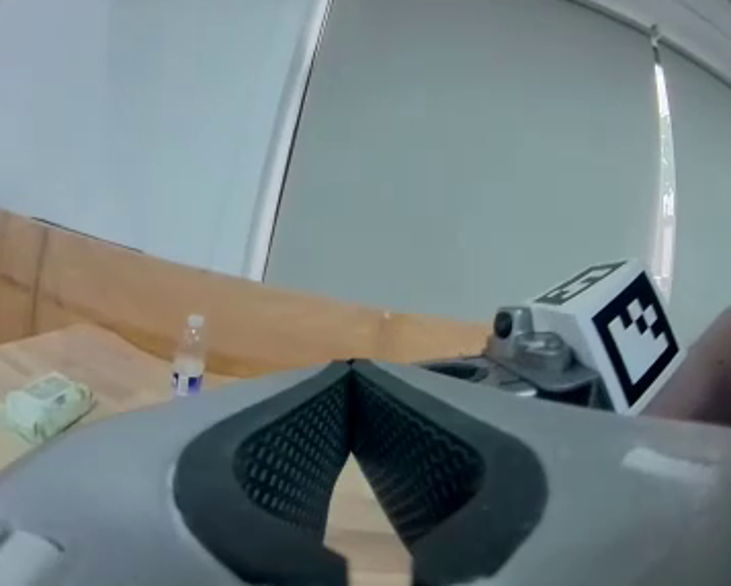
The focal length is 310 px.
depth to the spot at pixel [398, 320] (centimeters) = 91.1
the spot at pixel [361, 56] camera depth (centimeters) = 97.0
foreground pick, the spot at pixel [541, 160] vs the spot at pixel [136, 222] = spot at pixel [136, 222]
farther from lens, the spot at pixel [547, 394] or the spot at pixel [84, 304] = spot at pixel [84, 304]
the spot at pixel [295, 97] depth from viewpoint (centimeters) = 95.3
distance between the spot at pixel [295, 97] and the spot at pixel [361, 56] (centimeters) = 32.5
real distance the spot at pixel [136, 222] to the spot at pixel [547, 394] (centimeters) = 117.2
